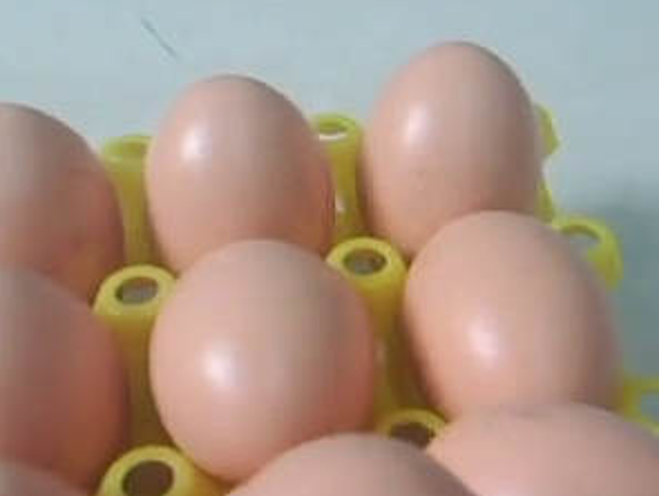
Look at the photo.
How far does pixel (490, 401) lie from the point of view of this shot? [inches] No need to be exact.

8 inches

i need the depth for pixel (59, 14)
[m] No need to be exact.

0.38 metres

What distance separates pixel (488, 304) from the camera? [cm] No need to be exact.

20 centimetres

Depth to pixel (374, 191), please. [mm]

246 millimetres

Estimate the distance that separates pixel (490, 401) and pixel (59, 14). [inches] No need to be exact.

10 inches

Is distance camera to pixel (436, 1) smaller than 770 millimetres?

yes

